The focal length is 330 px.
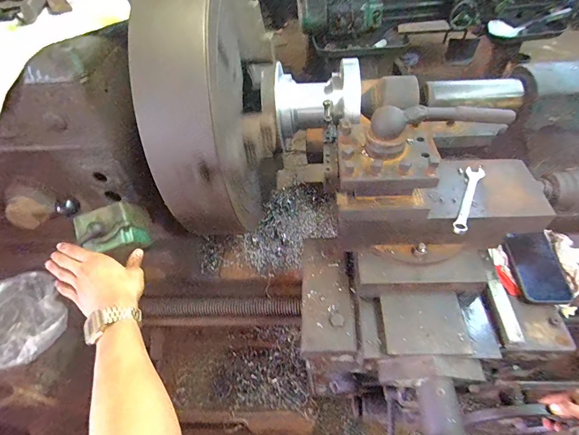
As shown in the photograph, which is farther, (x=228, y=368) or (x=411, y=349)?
(x=228, y=368)

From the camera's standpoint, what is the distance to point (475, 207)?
1.711 ft

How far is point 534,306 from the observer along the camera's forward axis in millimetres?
559

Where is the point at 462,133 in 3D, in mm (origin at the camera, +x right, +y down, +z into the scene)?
(447, -216, 835)

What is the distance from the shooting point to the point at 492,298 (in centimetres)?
55.2

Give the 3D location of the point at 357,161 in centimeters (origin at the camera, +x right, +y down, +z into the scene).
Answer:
(10.0, -8.2, 48.0)

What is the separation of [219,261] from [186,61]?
517 millimetres

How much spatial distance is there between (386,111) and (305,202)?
18.36 inches

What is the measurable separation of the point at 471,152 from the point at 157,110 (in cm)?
79.7

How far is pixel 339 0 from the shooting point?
6.344 feet

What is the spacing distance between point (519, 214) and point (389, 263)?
0.704 feet

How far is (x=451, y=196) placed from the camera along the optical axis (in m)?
0.537

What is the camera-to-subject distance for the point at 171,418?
0.322 metres

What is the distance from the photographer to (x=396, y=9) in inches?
89.89

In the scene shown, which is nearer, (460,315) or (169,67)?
(169,67)

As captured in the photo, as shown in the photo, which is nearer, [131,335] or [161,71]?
[131,335]

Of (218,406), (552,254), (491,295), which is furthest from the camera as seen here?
(218,406)

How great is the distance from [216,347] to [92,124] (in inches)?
29.07

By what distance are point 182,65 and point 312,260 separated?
0.405 meters

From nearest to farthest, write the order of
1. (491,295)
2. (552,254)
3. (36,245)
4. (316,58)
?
1. (491,295)
2. (552,254)
3. (36,245)
4. (316,58)

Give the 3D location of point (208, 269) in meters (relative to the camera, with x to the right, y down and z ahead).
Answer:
(-0.200, 0.129, 0.835)

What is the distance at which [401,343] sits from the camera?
506mm

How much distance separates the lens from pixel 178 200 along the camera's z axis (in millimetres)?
511
